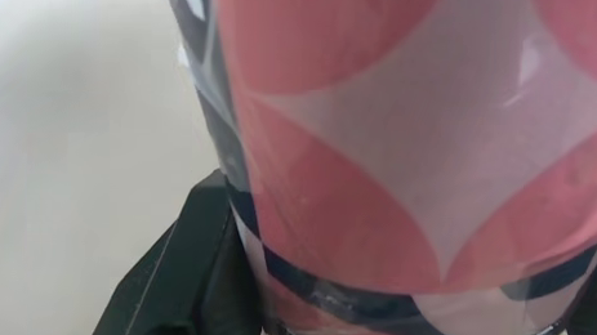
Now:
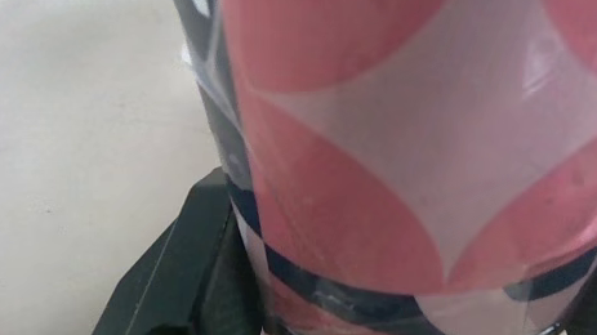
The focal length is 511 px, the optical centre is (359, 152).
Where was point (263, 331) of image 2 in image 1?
on the gripper
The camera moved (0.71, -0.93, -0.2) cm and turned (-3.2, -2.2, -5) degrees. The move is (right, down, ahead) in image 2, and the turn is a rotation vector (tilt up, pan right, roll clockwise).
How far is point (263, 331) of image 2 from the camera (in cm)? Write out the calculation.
Match in image 1: it moves with the camera, so can't triangulate
Depth by eye ≈ 8.0 cm
